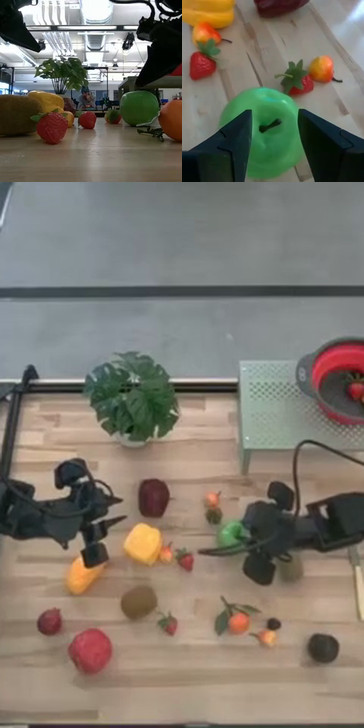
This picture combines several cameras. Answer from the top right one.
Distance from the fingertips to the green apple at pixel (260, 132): 2 cm.
